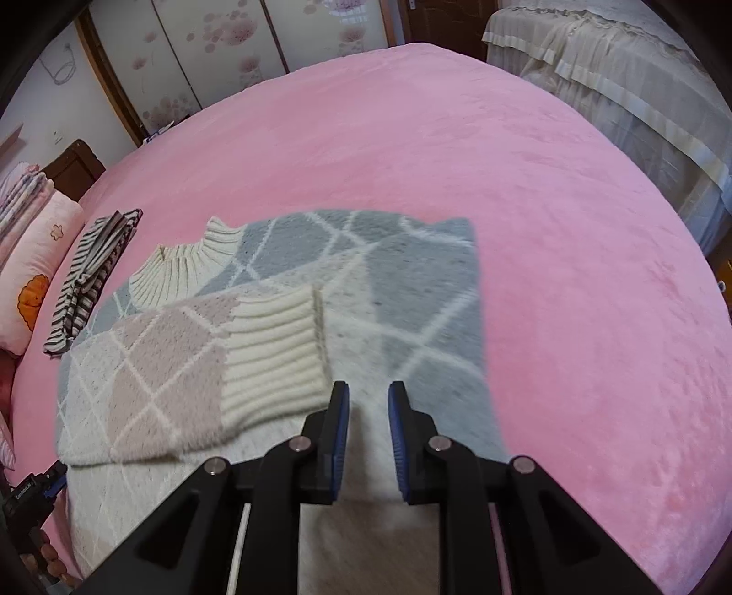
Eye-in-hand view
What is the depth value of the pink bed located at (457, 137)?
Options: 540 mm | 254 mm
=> 254 mm
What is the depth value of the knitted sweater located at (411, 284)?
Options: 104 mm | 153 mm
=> 153 mm
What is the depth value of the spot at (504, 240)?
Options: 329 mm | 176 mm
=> 176 mm
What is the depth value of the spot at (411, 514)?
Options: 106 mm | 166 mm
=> 106 mm
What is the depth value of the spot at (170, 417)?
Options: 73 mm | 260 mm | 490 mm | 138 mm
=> 138 mm
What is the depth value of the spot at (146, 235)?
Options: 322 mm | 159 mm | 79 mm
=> 322 mm
